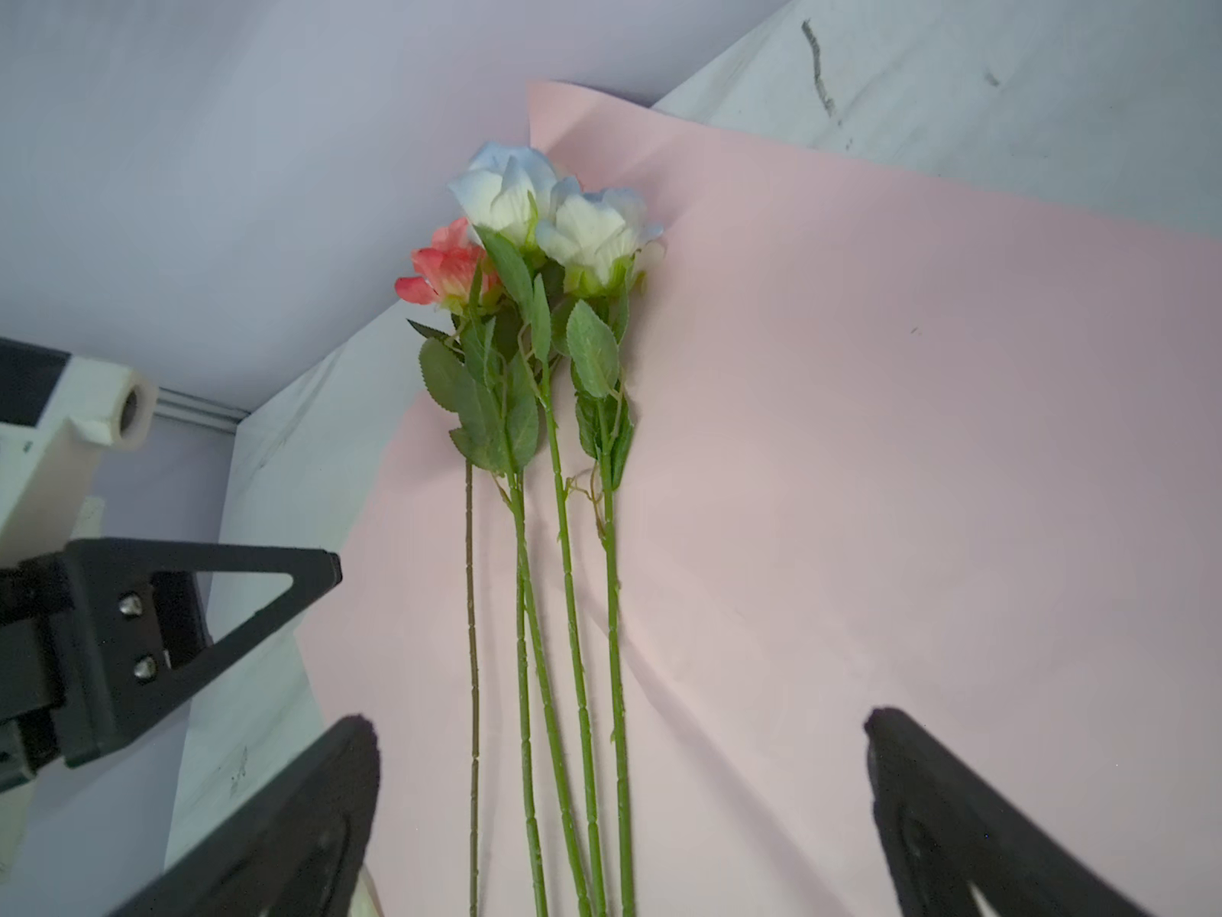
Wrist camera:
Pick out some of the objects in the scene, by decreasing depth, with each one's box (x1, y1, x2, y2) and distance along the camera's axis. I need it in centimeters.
- red artificial flower: [395, 218, 500, 314]; 32.7 cm
- white artificial flower: [535, 189, 662, 287]; 29.5 cm
- white artificial flower: [448, 143, 577, 245]; 29.5 cm

